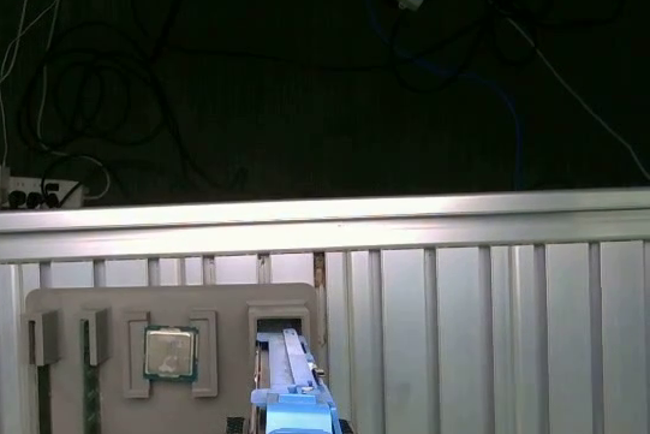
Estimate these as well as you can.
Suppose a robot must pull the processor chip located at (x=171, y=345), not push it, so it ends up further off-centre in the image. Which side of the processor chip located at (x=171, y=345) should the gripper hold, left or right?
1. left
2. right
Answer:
1
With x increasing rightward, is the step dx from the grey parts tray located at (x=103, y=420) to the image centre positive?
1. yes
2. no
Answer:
1
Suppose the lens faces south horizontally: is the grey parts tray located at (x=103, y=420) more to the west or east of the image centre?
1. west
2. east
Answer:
2
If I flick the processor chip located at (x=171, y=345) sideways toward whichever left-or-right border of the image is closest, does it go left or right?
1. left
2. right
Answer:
1
